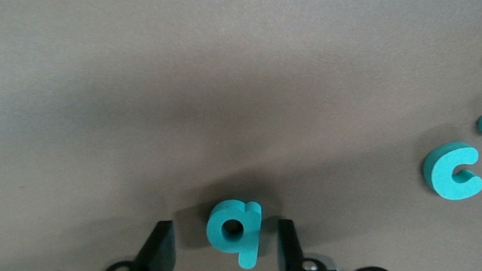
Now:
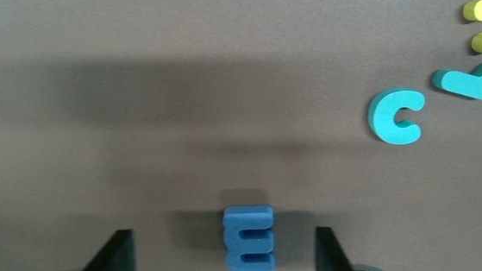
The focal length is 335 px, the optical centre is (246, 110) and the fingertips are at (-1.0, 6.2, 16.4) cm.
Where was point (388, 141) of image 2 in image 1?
[447, 198]
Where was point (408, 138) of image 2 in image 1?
[469, 192]
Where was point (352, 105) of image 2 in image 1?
[405, 166]
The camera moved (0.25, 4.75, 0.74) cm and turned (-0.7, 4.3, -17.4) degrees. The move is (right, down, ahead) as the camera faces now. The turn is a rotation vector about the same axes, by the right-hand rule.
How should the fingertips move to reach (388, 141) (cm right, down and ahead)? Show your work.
In image 1: (447, 198)
Lens distortion: small
Without the rotation = (447, 198) rotated by (0.7, -4.3, 17.4) degrees = (381, 241)
Shift in y = 241 - 141 = 100 px
Pixels from centre = 241 - 110 = 131 px
Depth = (focal length * move down - pixels from centre * move ahead) / shift = (335 * 4.75 - 131 * 0.74) / 100 = (1591.25 - 96.94) / 100 = 1494.31 / 100 = 14.9 cm
Right of the camera = (x - centre x) * depth / focal length = (388 - 246) * 14.9 / 335 = 6.3 cm
Down from the camera = (y - centre y) * depth / focal length = (141 - 110) * 14.9 / 335 = 1.4 cm
Offset = (right, down, depth) - fingertips = (6.3, 1.4, 14.9) - (-1.0, 6.2, 16.4) = (7.3, -4.8, -1.5) cm
Between the fingers? no
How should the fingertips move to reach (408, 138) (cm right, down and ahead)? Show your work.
In image 1: (469, 192)
Lens distortion: small
Without the rotation = (469, 192) rotated by (0.7, -4.3, 17.4) degrees = (402, 241)
Shift in y = 241 - 138 = 103 px
Pixels from centre = 241 - 110 = 131 px
Depth = (focal length * move down - pixels from centre * move ahead) / shift = (335 * 4.75 - 131 * 0.74) / 103 = (1591.25 - 96.94) / 103 = 1494.31 / 103 = 14.5 cm
Right of the camera = (x - centre x) * depth / focal length = (408 - 246) * 14.5 / 335 = 7.0 cm
Down from the camera = (y - centre y) * depth / focal length = (138 - 110) * 14.5 / 335 = 1.2 cm
Offset = (right, down, depth) - fingertips = (7.0, 1.2, 14.5) - (-1.0, 6.2, 16.4) = (8.0, -5.0, -1.9) cm
Between the fingers? no
